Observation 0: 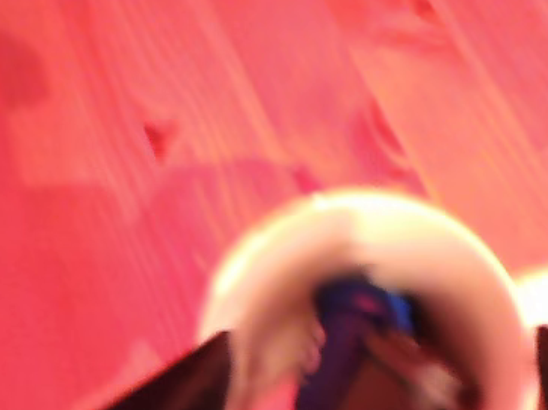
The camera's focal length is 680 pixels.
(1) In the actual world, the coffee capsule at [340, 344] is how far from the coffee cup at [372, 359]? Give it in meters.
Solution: Approximately 0.010 m
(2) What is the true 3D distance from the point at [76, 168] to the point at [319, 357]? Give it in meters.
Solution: Approximately 0.128 m
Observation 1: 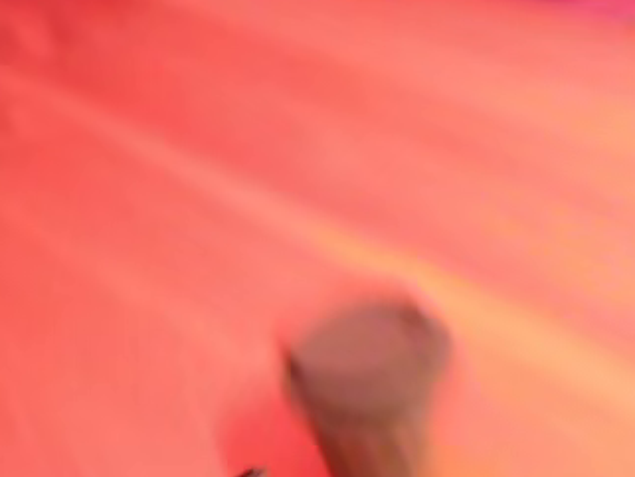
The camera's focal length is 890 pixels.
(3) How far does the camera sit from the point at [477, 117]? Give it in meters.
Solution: Approximately 0.317 m
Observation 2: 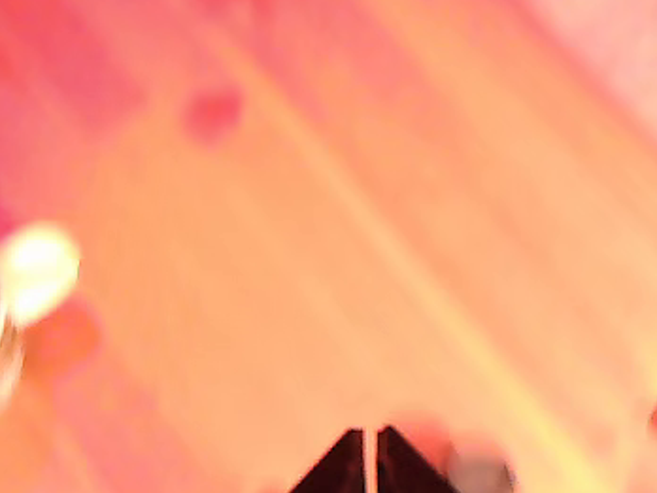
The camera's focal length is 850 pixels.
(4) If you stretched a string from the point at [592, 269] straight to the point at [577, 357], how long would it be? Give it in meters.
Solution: Approximately 0.052 m
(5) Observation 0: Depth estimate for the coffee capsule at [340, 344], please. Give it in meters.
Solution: Approximately 0.199 m
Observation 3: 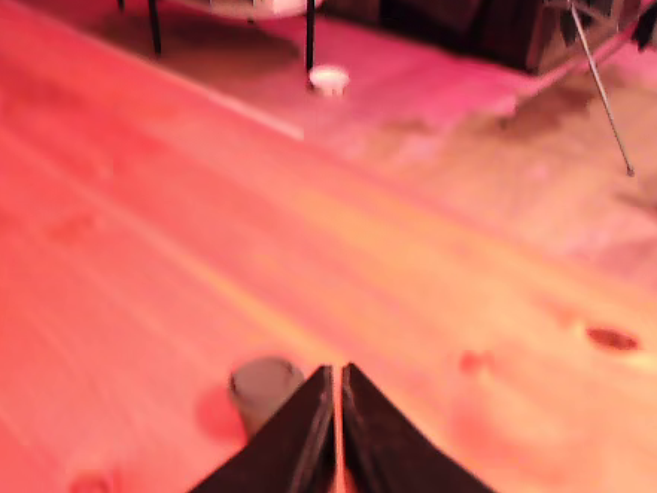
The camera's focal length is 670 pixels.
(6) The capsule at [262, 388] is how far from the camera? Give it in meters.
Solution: Approximately 0.305 m
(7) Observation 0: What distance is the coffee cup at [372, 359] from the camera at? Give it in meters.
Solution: Approximately 0.197 m
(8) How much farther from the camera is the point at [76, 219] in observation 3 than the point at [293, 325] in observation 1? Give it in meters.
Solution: 0.229 m
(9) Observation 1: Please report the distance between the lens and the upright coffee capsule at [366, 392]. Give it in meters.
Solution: Approximately 0.166 m
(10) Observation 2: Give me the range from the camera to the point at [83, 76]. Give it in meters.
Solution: Approximately 0.459 m
